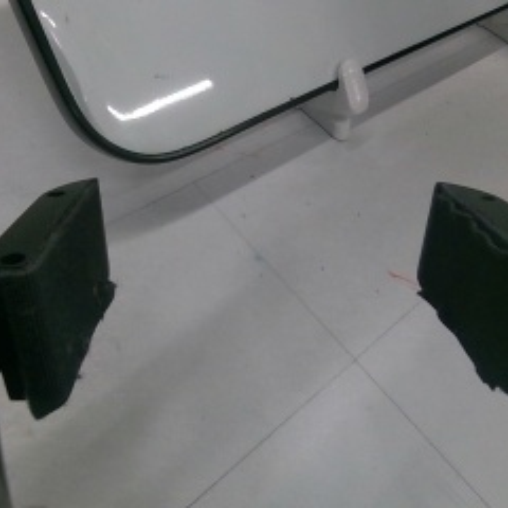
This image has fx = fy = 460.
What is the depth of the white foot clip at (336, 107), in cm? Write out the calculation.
Physical span ~ 3.0 cm
Endpoints: (320, 126), (365, 76)
Apparent span = sqrt((365 - 320)**2 + (126 - 76)**2) = 67 px
Depth = focal length * physical span / apparent span = 460 * 3.0 / 67 = 20.6 cm
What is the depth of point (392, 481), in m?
0.137
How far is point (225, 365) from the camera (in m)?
0.148
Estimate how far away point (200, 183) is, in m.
0.187
